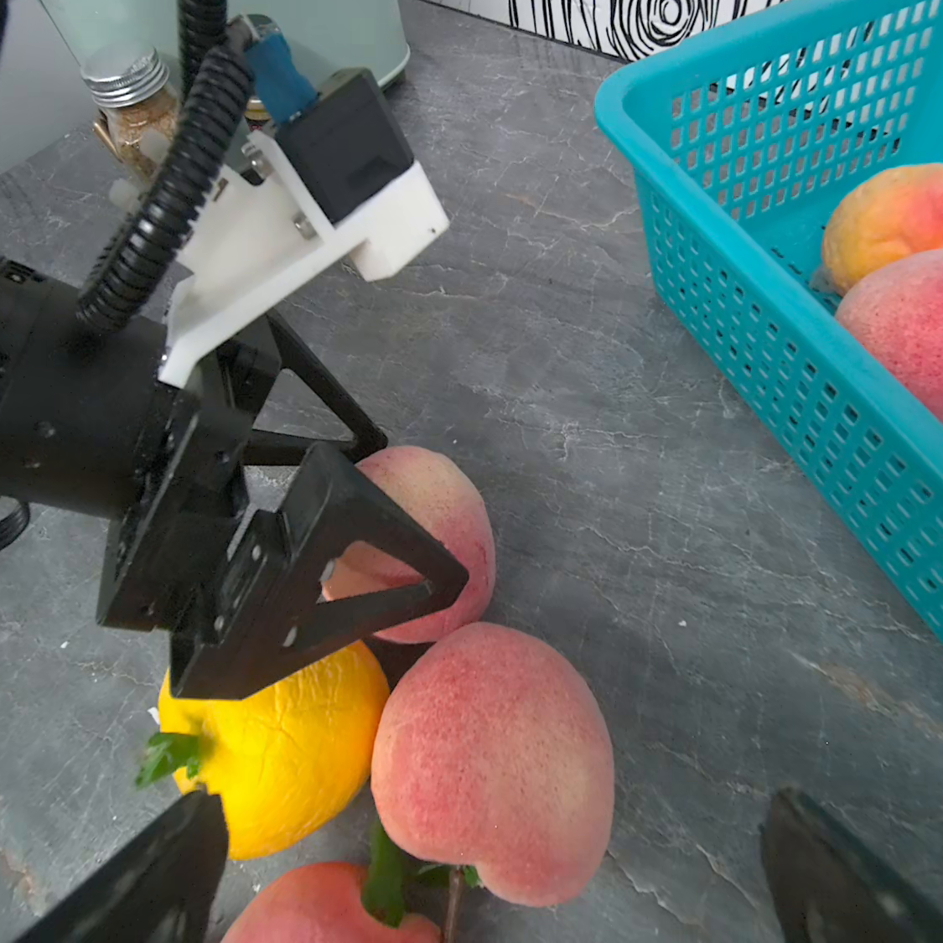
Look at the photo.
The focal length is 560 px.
**Question:** Would a move to the left bring the gripper in line with the orange-yellow peach near (915, 207)?
**Answer:** No

**Question:** Does the robot need to move its hand up or down, as its camera sees things, to point at the orange-yellow peach near (915, 207)?
**Answer:** Up

**Question:** Advance the TCP 12 cm along its approach direction: would it remain short of the orange-yellow peach near (915, 207)?
**Answer:** Yes

